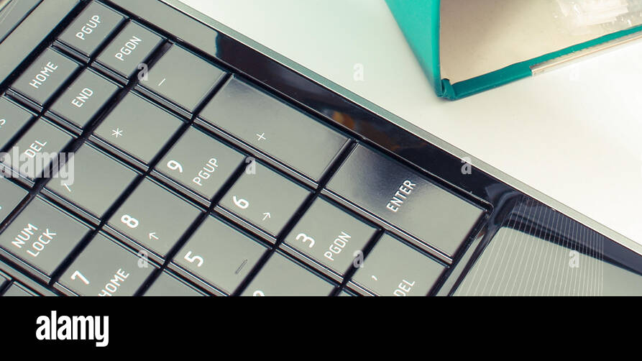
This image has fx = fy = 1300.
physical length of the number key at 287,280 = 0.02 m
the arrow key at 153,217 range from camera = 0.30 m
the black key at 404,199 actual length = 0.03 m
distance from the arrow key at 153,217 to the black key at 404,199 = 0.06 m
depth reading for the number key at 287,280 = 0.30 m
